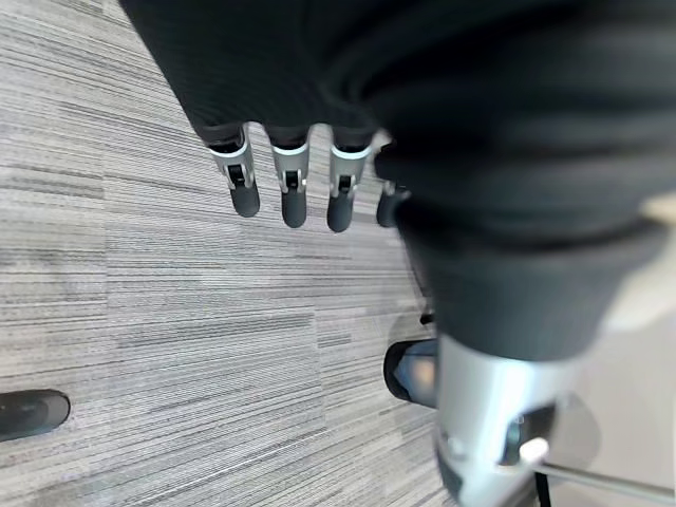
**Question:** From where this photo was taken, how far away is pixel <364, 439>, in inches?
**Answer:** 31.7 inches.

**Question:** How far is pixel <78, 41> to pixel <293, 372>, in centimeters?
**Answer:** 68.2 centimeters.

